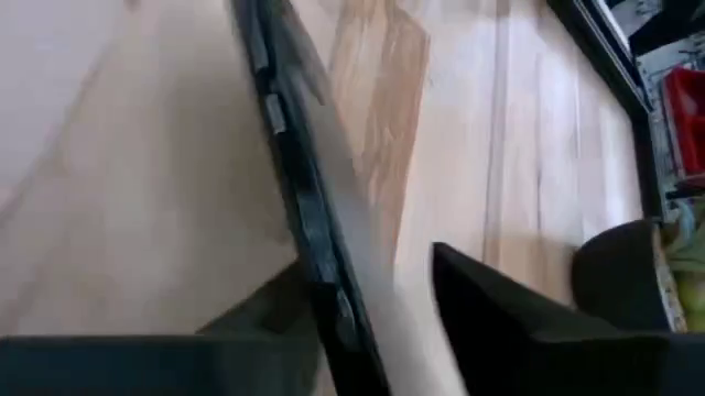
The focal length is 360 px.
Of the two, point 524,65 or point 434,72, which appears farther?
point 524,65

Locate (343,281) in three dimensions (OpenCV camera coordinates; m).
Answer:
(-0.001, 0.016, 0.071)

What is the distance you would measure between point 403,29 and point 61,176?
0.643ft

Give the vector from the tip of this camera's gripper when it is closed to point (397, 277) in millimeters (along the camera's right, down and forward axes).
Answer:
(12, 19, 62)

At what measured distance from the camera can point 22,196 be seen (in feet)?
0.307

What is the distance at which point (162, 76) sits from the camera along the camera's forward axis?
0.405 feet

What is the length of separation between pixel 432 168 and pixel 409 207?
0.112ft

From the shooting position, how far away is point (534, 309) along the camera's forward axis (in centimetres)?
6.4

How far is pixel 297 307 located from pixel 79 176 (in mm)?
83

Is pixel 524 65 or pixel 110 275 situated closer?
pixel 110 275

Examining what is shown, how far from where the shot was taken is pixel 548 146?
1.050 ft

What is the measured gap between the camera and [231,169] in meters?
0.132

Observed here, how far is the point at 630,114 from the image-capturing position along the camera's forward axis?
1.675 feet

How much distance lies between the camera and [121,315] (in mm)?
101

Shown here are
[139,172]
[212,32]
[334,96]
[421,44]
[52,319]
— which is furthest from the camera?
[421,44]

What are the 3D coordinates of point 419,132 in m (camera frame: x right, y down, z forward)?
(0.040, -0.039, 0.209)

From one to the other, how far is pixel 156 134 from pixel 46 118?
0.028m

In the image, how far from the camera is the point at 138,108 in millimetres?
116

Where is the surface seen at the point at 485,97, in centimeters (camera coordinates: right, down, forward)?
(10.2, -7.7, 26.8)

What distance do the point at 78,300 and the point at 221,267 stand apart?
0.131ft

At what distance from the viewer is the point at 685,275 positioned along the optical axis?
232mm

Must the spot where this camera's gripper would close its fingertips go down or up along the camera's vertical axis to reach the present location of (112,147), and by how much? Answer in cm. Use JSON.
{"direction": "up", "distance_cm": 3.4}

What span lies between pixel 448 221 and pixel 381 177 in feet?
0.182

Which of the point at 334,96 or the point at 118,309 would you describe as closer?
the point at 118,309

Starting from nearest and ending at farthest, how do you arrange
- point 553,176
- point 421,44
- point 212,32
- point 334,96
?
point 212,32 < point 334,96 < point 421,44 < point 553,176

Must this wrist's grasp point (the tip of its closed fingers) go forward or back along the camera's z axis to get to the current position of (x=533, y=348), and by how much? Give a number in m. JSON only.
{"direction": "back", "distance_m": 0.053}

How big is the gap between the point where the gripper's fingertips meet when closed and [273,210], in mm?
52
